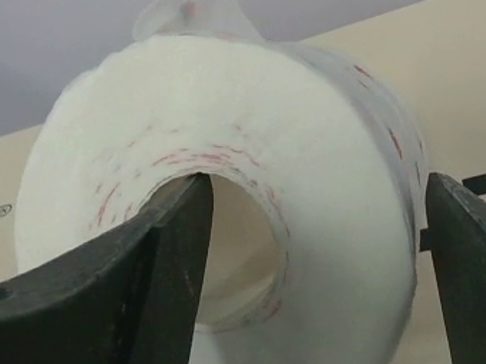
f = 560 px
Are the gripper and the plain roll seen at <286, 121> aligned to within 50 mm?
Yep.
